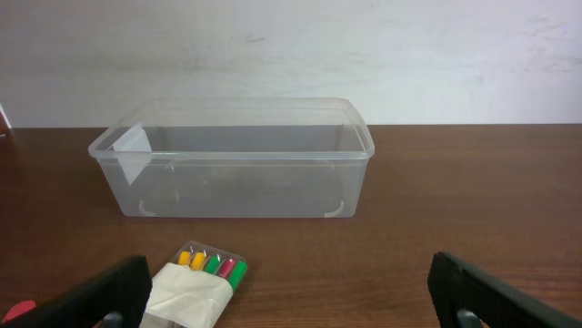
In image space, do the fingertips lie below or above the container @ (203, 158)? Below.
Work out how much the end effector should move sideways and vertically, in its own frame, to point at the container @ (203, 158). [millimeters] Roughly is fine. Left by 95 millimetres, then down by 61 millimetres.
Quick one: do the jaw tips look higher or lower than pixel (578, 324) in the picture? Higher.
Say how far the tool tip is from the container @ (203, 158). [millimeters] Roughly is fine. 244 millimetres.
